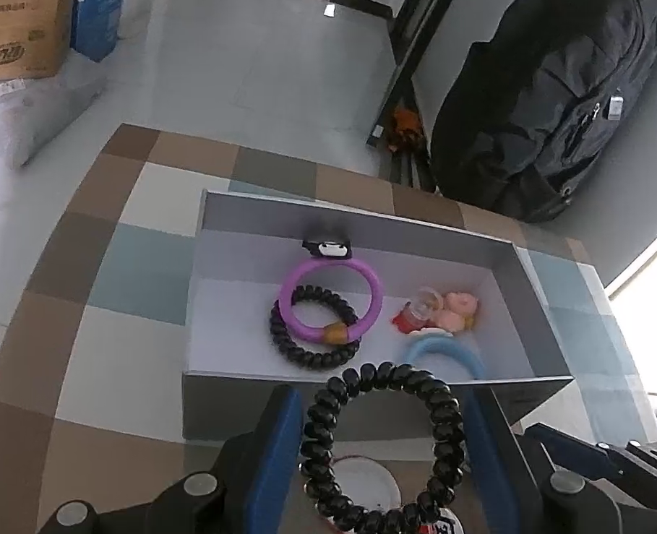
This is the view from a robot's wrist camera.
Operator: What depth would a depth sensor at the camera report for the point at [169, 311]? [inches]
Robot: about 8.7 inches
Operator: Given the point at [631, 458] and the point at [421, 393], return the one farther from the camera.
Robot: the point at [631, 458]
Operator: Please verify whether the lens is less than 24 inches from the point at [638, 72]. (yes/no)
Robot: yes
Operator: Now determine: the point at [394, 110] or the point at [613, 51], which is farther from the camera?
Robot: the point at [394, 110]
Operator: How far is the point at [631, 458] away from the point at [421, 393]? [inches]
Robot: about 6.3 inches
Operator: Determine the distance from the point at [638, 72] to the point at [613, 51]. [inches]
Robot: about 2.5 inches
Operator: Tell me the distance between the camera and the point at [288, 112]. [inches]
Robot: about 47.5 inches
